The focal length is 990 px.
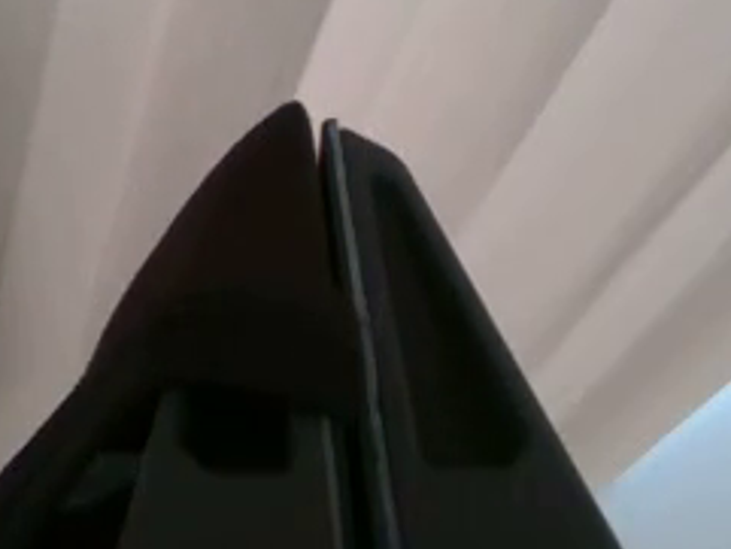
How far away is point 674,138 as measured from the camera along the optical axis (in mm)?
757

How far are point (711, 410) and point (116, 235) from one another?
70.1 centimetres

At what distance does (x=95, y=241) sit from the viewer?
703 millimetres

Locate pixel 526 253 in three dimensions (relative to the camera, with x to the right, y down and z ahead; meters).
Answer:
(0.130, -0.019, 0.824)

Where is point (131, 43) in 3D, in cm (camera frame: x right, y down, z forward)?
(-13.6, -13.6, 56.2)

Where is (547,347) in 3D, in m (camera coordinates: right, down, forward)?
(0.169, 0.067, 0.959)

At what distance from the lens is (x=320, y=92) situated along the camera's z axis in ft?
1.969

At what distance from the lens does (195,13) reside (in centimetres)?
55.8

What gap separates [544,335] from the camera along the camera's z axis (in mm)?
941

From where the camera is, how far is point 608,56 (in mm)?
663

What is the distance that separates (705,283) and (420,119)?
410mm

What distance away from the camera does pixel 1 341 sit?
72.7 centimetres

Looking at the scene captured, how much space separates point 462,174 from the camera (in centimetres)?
71.6

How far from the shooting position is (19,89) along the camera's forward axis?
1.775 feet
